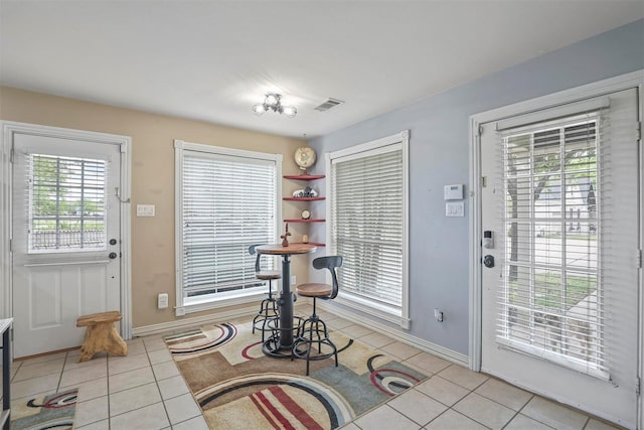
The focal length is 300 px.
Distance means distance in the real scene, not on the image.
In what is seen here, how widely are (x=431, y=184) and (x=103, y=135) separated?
3475 millimetres

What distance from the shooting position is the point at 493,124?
254 centimetres

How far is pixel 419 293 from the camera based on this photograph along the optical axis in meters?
3.12

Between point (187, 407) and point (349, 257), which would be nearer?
point (187, 407)

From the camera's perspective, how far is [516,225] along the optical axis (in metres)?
2.41

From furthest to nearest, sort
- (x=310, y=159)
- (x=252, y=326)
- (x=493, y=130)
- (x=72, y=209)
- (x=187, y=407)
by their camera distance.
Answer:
(x=310, y=159) → (x=252, y=326) → (x=72, y=209) → (x=493, y=130) → (x=187, y=407)

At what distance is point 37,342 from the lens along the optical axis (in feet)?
9.57

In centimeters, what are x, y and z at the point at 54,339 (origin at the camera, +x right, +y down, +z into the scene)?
(-265, 124, 299)

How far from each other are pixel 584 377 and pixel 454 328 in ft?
3.06

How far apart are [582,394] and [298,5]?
3.11 metres

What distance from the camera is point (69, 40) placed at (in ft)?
6.77

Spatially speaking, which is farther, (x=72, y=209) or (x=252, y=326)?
(x=252, y=326)

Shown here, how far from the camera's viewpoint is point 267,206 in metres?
4.45

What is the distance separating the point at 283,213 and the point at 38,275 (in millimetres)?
2765

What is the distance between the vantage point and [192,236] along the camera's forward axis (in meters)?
3.83

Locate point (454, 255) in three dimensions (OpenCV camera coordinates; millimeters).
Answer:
(1234, 375, 2807)

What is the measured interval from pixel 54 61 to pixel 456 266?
375cm

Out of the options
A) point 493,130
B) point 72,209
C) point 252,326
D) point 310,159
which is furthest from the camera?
point 310,159

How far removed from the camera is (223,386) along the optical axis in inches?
94.8

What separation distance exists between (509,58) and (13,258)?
15.3ft

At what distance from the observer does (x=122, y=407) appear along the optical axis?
6.98 ft

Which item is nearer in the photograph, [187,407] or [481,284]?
[187,407]

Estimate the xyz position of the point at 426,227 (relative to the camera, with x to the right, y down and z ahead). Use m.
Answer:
(1.06, 0.12, 3.07)
